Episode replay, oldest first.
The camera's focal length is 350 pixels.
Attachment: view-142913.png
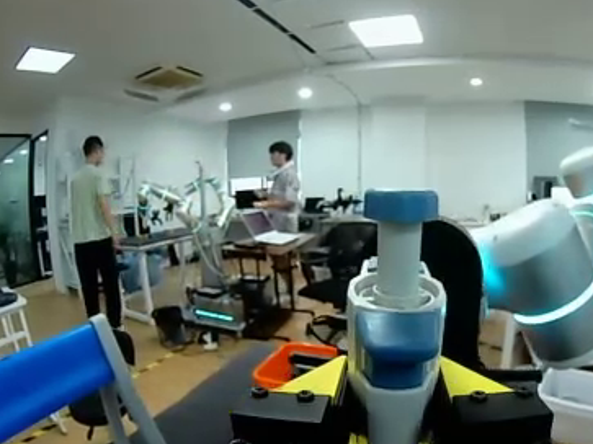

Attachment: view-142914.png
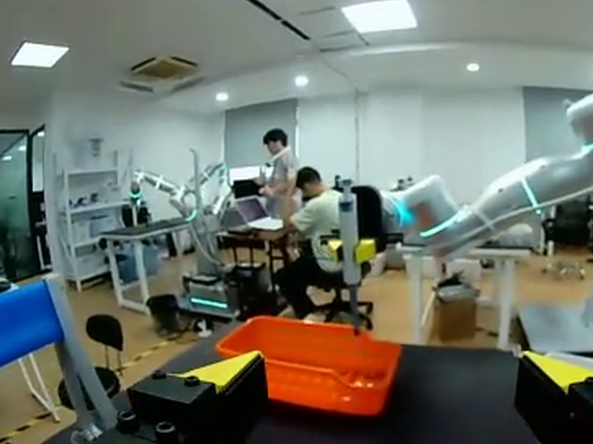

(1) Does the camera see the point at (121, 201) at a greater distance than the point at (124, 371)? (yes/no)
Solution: Yes
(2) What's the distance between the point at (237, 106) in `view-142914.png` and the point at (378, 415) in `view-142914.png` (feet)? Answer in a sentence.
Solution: My estimate is 21.2ft.
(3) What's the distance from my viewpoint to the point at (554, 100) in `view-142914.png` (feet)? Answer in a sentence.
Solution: I'd estimate 12.9ft.
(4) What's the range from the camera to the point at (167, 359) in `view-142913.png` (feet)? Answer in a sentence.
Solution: It's 7.7ft away.
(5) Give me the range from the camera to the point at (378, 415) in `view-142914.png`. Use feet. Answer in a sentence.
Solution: That's 1.5ft.
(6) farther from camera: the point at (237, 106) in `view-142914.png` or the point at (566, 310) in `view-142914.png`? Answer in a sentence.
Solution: I think the point at (237, 106) in `view-142914.png`.
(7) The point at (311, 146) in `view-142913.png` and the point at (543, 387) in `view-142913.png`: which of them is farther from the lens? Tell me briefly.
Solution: The point at (311, 146) in `view-142913.png`, I'd say.
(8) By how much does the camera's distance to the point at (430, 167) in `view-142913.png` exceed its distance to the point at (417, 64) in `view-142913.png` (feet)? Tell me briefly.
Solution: Approximately 5.1ft.
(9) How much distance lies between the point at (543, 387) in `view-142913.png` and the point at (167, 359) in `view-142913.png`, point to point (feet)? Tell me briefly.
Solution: Approximately 7.9ft.
